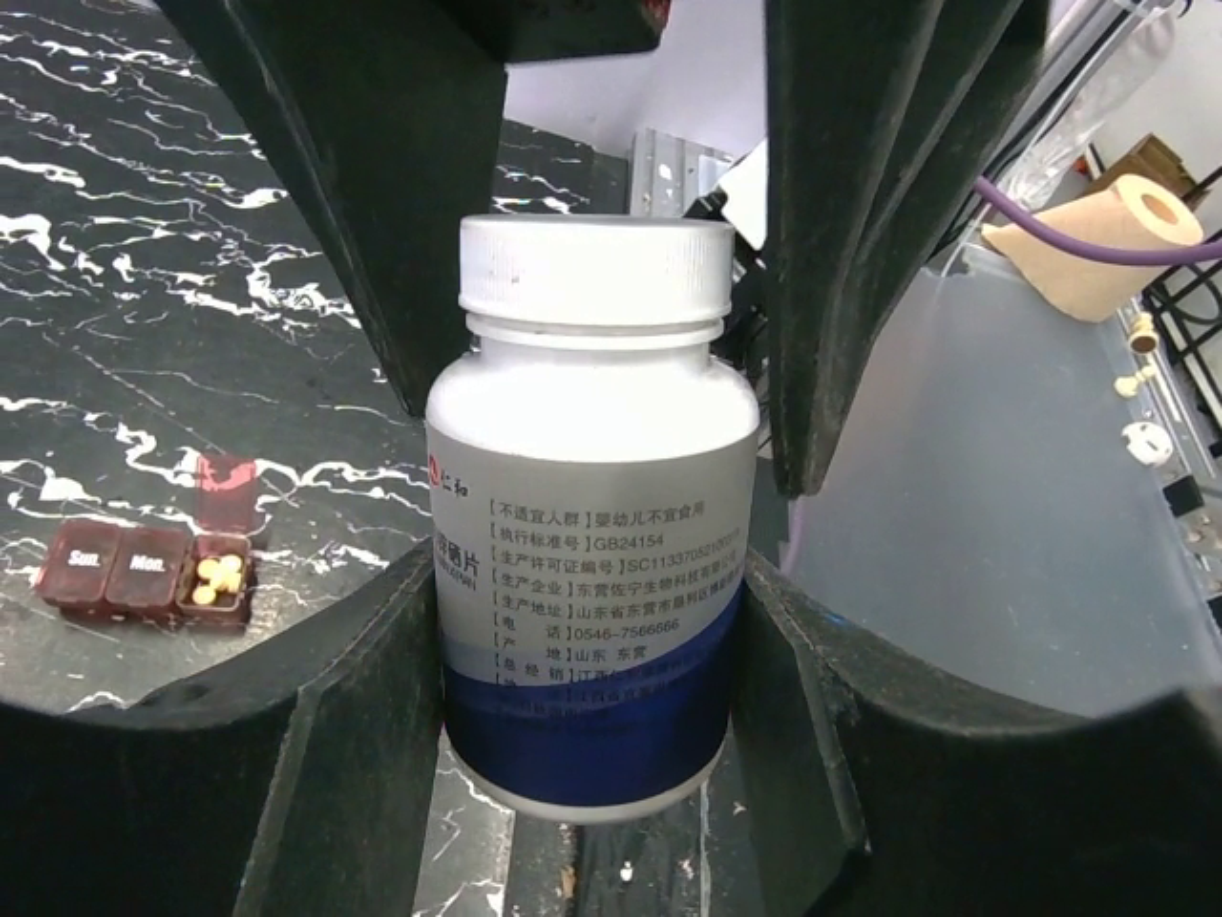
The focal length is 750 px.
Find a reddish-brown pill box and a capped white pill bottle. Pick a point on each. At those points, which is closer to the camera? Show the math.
Reddish-brown pill box: pixel (119, 568), depth ≈ 34.6 cm
Capped white pill bottle: pixel (592, 459), depth ≈ 9.3 cm
Comparison: 9.3 < 34.6
Answer: capped white pill bottle
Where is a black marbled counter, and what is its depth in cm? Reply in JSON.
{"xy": [115, 230], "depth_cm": 47.0}
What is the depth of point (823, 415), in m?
0.109
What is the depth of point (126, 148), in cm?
50.8
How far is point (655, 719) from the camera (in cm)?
10.9
